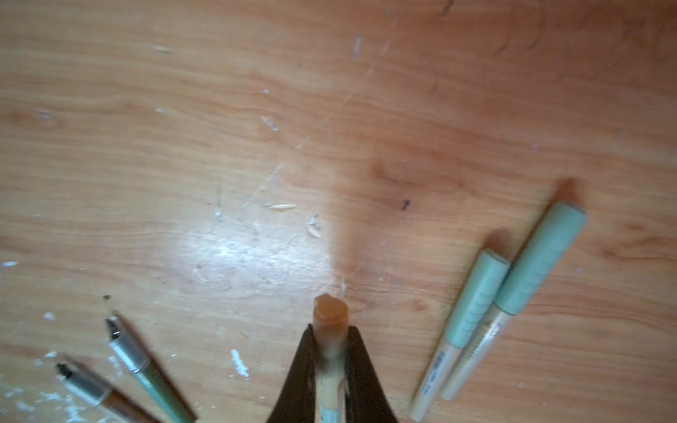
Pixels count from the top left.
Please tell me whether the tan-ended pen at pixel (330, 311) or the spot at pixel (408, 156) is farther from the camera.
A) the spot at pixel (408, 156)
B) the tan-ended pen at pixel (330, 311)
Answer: A) the spot at pixel (408, 156)
